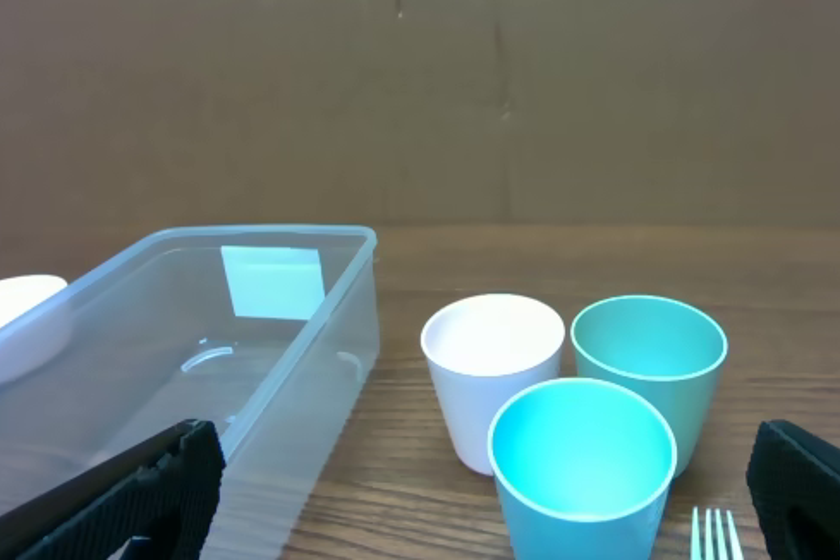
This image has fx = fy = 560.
Determine the axial distance between the fingertips and the container at 217,327. Approx. 0.313 meters.
How far do the fingertips need to slide left or right to match up with the container at 217,327? Left 0.215 meters.
